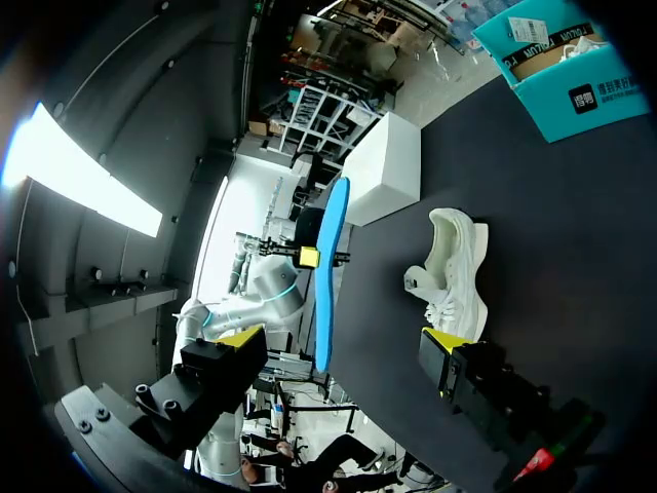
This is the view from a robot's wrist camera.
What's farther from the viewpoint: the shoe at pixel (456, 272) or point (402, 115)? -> My answer is point (402, 115).
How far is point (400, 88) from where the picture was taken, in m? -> About 2.70 m from the camera.
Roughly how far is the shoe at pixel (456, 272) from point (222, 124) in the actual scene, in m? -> Estimated: 5.14 m.
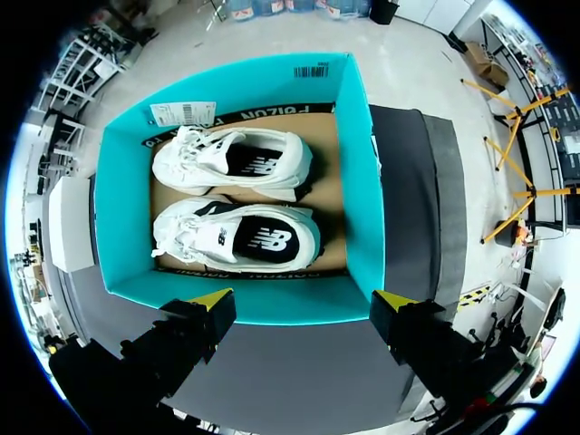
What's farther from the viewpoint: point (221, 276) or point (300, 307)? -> My answer is point (221, 276).
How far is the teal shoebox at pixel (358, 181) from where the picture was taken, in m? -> About 0.21 m from the camera.
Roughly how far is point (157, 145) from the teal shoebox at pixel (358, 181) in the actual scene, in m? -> Estimated: 0.41 m.
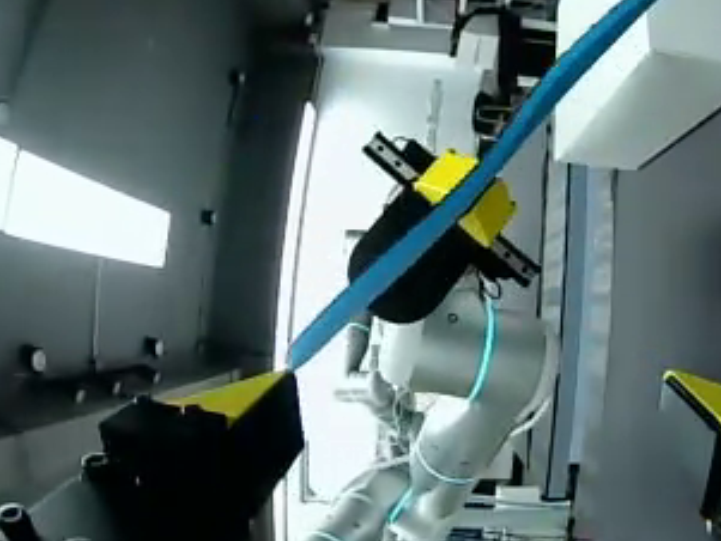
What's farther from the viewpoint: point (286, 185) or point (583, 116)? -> My answer is point (286, 185).
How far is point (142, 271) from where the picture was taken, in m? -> About 3.89 m from the camera.
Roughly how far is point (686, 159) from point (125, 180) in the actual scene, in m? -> Estimated: 3.70 m.
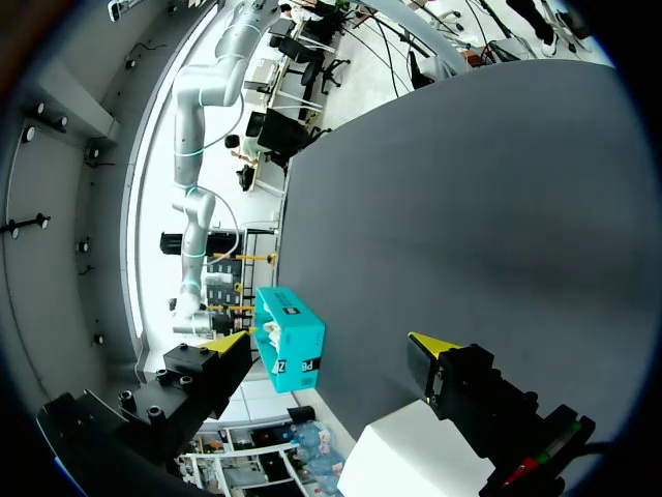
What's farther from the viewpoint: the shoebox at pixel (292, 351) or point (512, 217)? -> My answer is the shoebox at pixel (292, 351).
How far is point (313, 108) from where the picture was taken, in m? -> About 2.67 m from the camera.
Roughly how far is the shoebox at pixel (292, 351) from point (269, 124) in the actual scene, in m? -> Estimated: 2.19 m.
